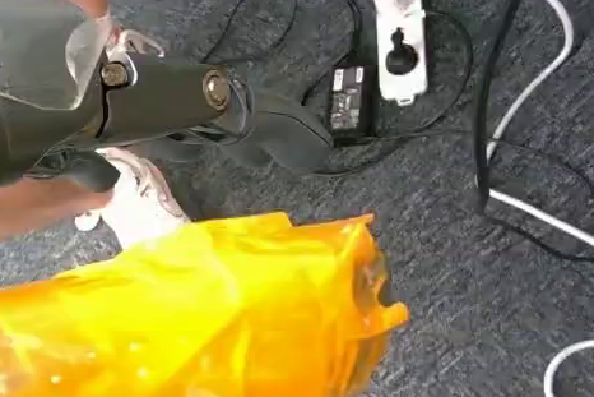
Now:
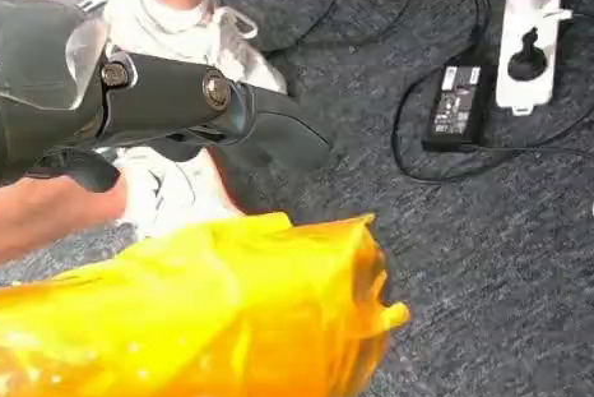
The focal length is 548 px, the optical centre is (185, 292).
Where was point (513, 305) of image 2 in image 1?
[422, 276]
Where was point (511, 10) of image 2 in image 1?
[380, 15]
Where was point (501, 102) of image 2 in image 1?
[386, 96]
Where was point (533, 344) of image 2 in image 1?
[444, 308]
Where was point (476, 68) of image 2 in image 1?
[359, 68]
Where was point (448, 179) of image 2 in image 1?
[350, 170]
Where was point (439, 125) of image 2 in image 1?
[335, 123]
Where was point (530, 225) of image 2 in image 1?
[427, 202]
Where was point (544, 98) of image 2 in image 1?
[422, 88]
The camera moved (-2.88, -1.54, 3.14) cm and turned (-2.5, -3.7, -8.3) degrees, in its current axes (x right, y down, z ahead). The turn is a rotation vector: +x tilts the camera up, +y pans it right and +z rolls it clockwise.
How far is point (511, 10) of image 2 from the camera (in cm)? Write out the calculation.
In image 1: (380, 15)
Lens distortion: too large to triangulate
Depth ≈ 56.8 cm
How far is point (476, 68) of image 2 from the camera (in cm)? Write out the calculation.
In image 1: (359, 68)
Lens distortion: small
Without the rotation = (359, 68) rotated by (2.5, 3.7, 8.3) degrees = (436, 65)
Disparity in x = 436 - 476 = -40 px
Pixels from centre = 436 - 185 = 251 px
Depth = (focal length * move right - pixels from centre * move ahead) / disparity = (548 * (-2.88) - 251 * 3.14) / (-40) = (-1578.24 - 788.14) / (-40) = -2366.38 / (-40) = 59.2 cm
